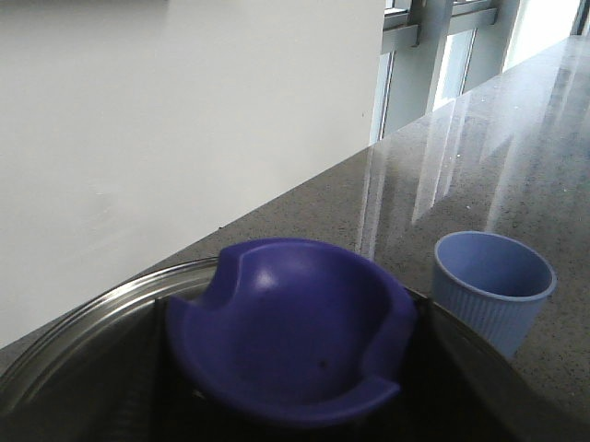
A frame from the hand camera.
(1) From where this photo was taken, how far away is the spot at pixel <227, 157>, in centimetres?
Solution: 51.0 cm
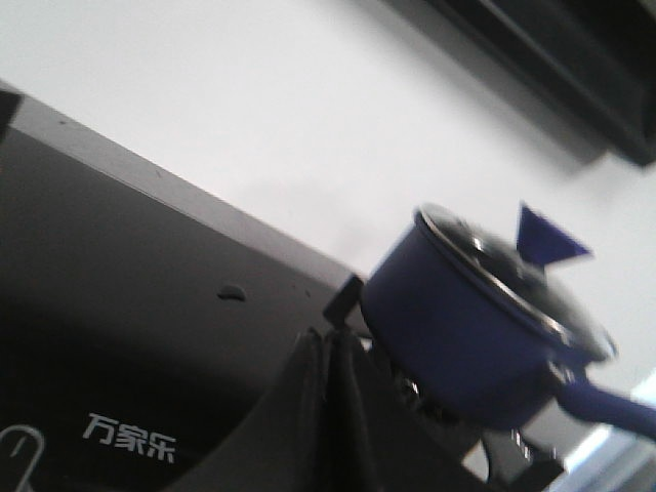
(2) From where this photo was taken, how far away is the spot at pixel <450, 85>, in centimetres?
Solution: 56.9 cm
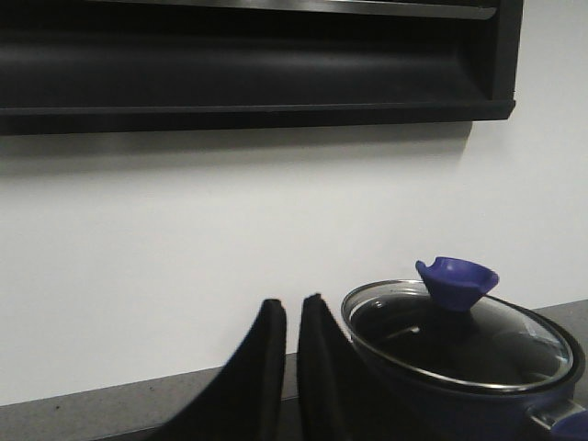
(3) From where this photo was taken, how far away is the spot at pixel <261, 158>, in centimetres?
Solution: 54.5 cm
